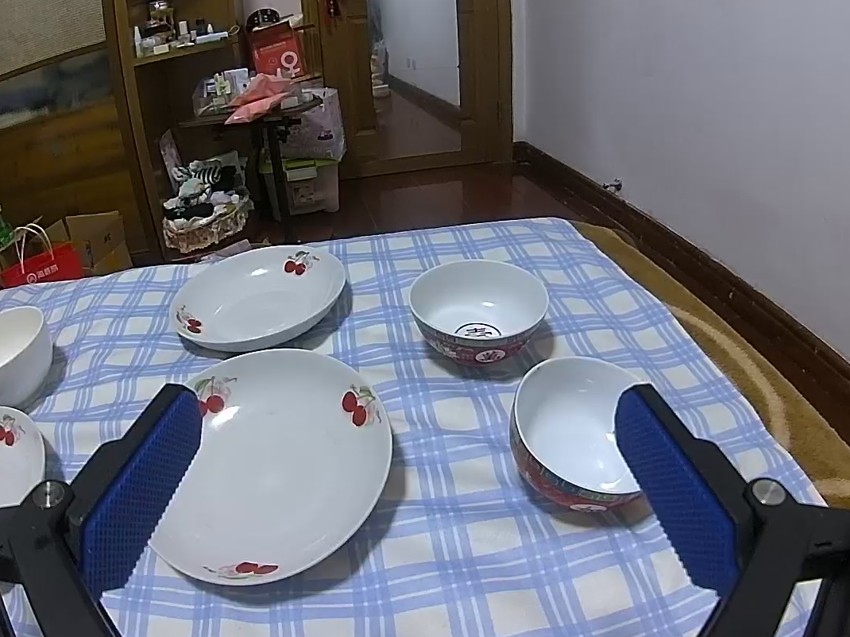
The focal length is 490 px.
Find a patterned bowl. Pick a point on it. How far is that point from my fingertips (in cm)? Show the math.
Where the fingertips would meet: pixel (413, 381), depth ≈ 12.9 cm
Patterned bowl: pixel (474, 313), depth ≈ 43.1 cm
Ahead = object depth - fingertip depth = 43.1 - 12.9 = 30.2 cm
Right of the fingertips ≈ 5.7 cm
Down from the fingertips ≈ 2.3 cm
Distance = sqrt(ahead^2 + right^2 + down^2) = sqrt(30.2^2 + 5.7^2 + 2.3^2) = 30.8 cm
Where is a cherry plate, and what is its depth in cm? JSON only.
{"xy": [289, 470], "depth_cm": 29.7}
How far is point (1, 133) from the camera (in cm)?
121.6
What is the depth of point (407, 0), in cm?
194.7
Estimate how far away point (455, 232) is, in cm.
60.0
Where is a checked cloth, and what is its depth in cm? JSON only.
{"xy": [474, 617], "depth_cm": 19.7}
